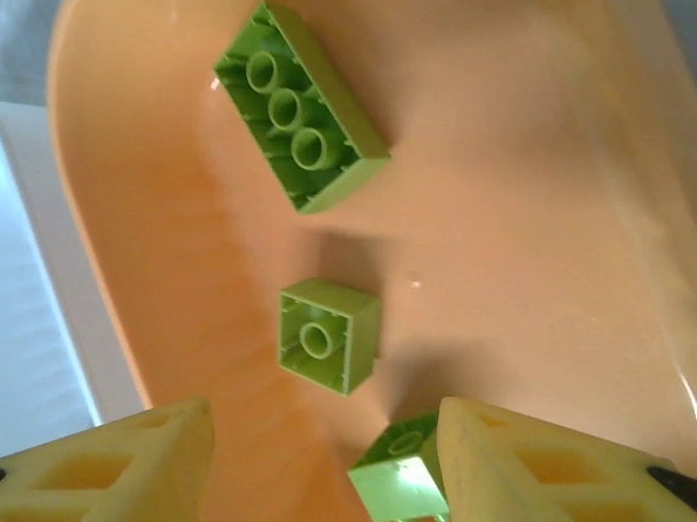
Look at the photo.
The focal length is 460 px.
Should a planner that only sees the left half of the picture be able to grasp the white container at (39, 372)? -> yes
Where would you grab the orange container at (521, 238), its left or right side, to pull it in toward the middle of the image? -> left
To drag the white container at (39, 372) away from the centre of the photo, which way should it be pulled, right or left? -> left
